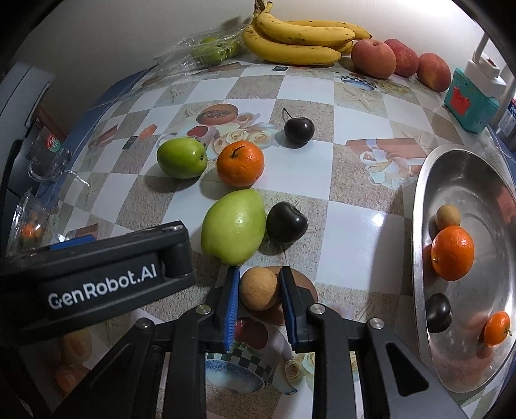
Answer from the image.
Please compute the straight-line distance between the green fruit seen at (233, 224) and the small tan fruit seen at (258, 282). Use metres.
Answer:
Approximately 0.036 metres.
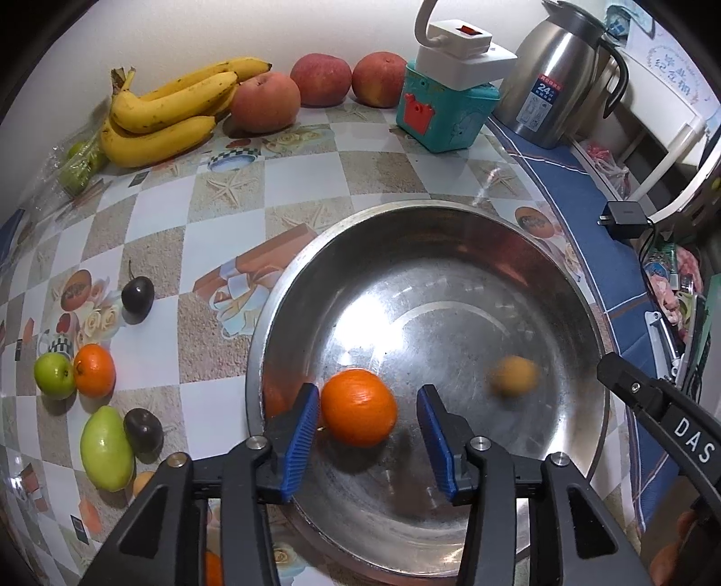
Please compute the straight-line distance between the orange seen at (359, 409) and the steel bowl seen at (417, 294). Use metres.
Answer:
Approximately 0.092 metres.
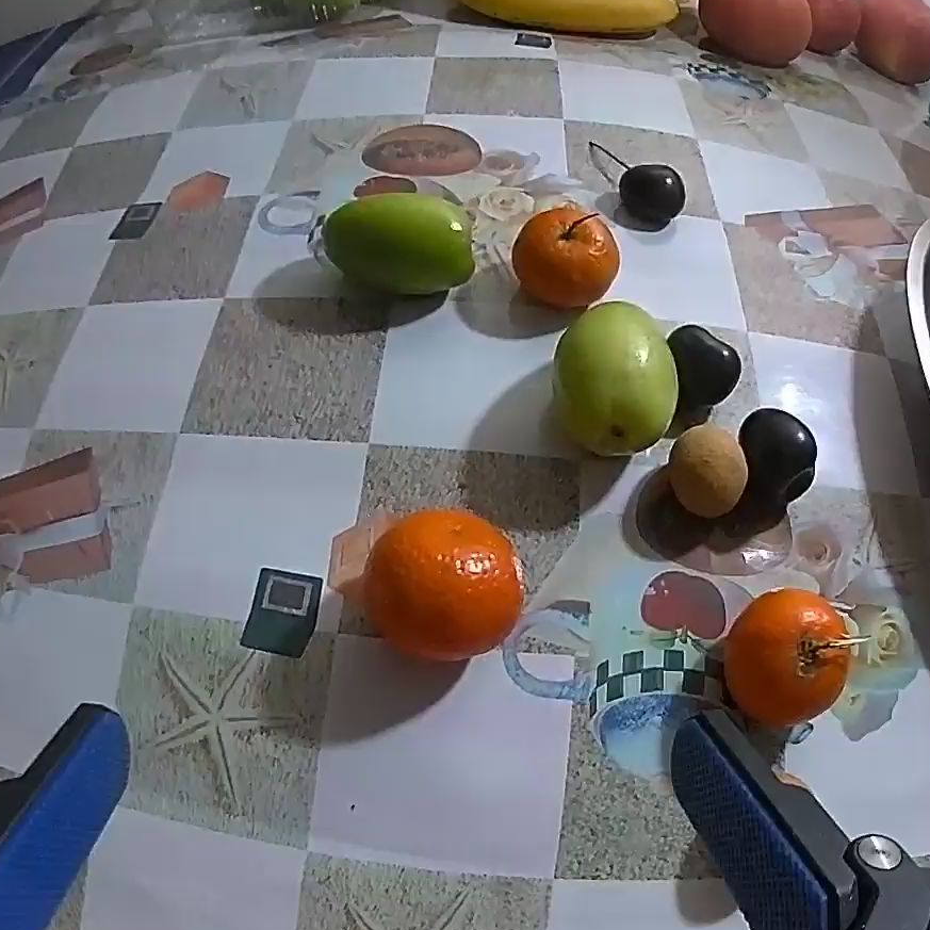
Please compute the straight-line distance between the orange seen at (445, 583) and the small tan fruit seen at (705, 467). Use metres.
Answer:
Approximately 0.083 metres.
